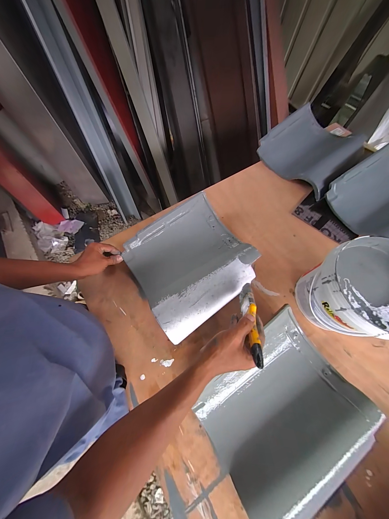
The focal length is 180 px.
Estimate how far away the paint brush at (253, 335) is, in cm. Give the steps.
Edges: (246, 283), (257, 368)
Physical size across the line of sight ≈ 17.1 cm
Apparent size = √((257 − 246)² + (368 − 283)²) = 86 px
Depth = focal length × physical size / apparent size = 180 × 17.1 / 86 = 35.8 cm
